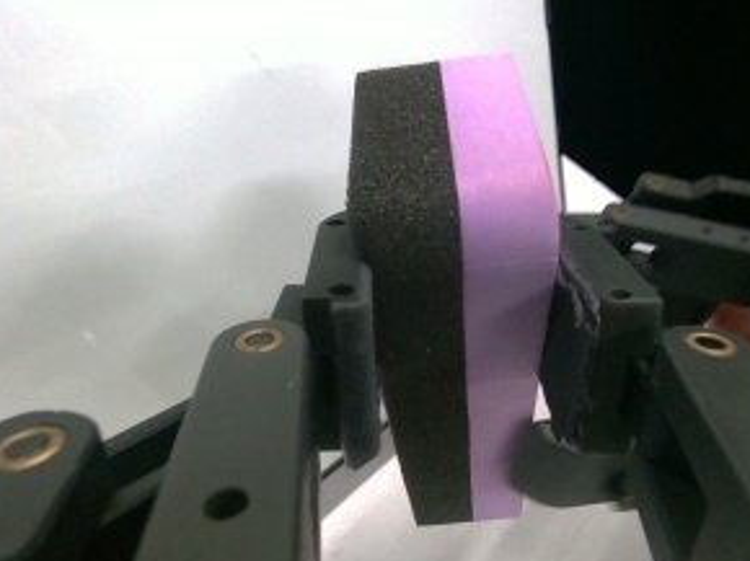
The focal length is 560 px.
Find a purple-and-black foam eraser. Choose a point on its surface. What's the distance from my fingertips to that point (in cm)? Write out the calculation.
Where the fingertips would meet: pixel (441, 286), depth ≈ 10.8 cm
Purple-and-black foam eraser: pixel (451, 195), depth ≈ 9.1 cm
Ahead = object depth − fingertip depth = 9.1 − 10.8 = -1.7 cm
Right of the fingertips ≈ 0.1 cm
Down from the fingertips ≈ -1.4 cm
Total distance = √(ahead² + right² + down²) = √((-1.7)² + 0.1² + (-1.4)²) = 2.2 cm
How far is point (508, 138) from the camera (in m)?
0.097
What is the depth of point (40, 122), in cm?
12.0
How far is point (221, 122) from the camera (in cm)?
15.3
